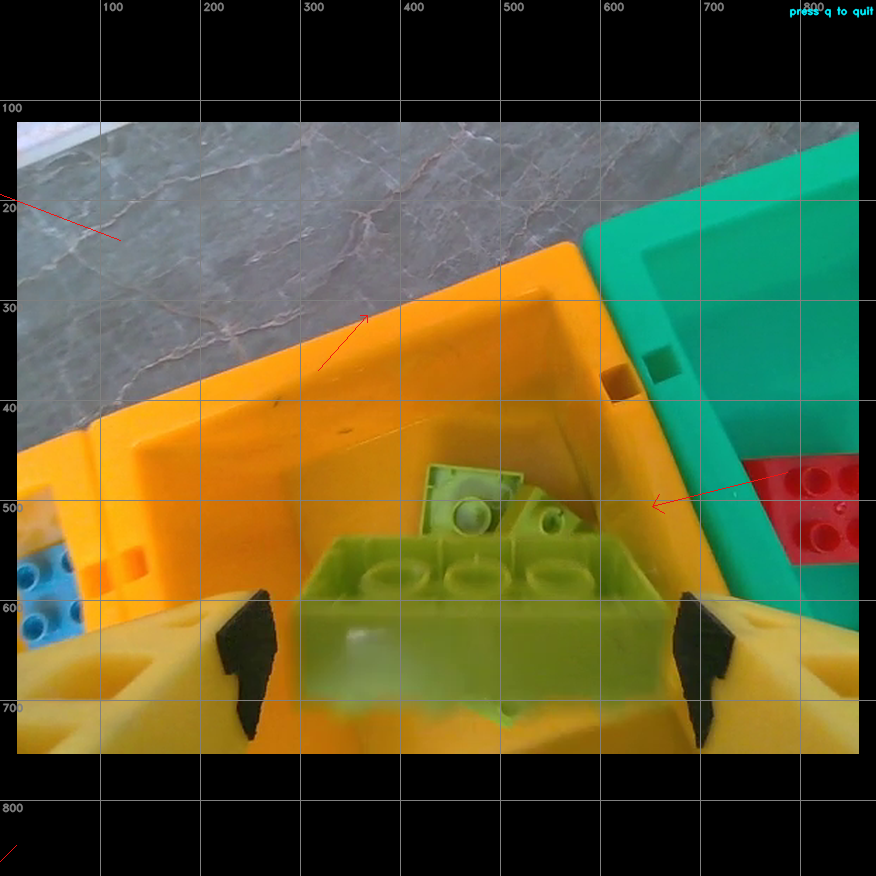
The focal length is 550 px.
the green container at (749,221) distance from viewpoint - 124 mm.
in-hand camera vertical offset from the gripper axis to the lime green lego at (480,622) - Down 3 mm.
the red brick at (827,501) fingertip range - 126 mm.
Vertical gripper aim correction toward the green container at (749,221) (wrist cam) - Up.
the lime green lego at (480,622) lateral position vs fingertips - Right 1 mm.
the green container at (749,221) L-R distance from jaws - Right 62 mm.
